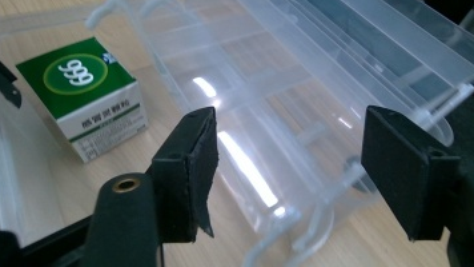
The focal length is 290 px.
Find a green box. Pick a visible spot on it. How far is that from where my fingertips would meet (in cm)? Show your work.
Where the fingertips would meet: pixel (288, 123), depth ~ 11.2 cm
Green box: pixel (87, 90), depth ~ 26.4 cm
Ahead = object depth - fingertip depth = 26.4 - 11.2 = 15.2 cm
Right of the fingertips ~ -17.2 cm
Down from the fingertips ~ -2.2 cm
Total distance = sqrt(ahead**2 + right**2 + down**2) = sqrt(15.2**2 + (-17.2)**2 + (-2.2)**2) = 23.1 cm
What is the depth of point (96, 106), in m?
0.262
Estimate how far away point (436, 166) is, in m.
0.067
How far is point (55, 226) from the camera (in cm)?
26.1
